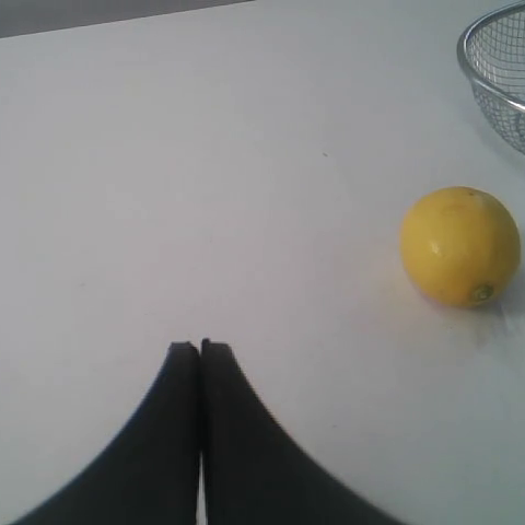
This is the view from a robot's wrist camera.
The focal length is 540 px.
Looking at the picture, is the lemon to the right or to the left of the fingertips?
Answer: Right.
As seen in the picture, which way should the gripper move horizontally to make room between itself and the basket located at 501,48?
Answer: Left.
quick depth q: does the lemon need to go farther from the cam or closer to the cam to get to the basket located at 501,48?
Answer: Farther.
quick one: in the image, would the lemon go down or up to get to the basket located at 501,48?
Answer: Up.
